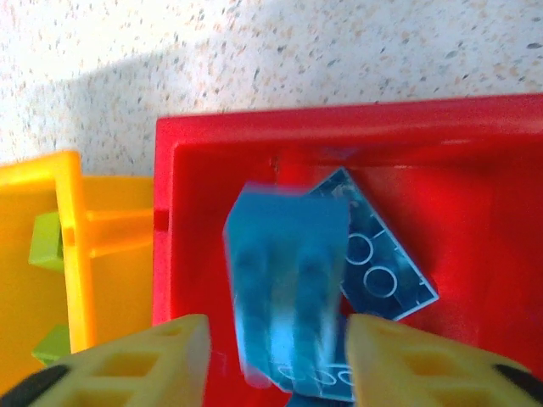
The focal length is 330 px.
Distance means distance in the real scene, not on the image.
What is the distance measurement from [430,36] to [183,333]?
6.09 inches

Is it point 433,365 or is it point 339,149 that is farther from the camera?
point 339,149

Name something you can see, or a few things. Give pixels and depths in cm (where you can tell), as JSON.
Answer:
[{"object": "blurred blue brick", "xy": [284, 281]}, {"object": "red bin", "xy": [182, 255], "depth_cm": 11.4}]

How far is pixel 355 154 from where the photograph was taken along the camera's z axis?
118 millimetres

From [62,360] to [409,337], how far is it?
73mm

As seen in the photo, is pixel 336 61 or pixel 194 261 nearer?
pixel 194 261

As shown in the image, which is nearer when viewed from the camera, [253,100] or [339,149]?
[339,149]

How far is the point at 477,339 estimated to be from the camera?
0.454 ft

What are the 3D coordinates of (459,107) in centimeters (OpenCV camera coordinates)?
(4.3, -2.3, 7.5)

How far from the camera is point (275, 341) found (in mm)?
101

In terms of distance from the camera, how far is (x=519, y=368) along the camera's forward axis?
0.061 m

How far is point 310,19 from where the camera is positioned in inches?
6.61

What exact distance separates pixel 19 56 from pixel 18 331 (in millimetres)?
219

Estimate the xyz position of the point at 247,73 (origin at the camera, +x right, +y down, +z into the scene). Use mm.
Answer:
(-14, -74, 184)

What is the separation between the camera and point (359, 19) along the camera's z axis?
15.8 centimetres

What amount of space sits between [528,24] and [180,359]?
171mm

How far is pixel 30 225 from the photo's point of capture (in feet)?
0.690

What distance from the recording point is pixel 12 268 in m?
0.199
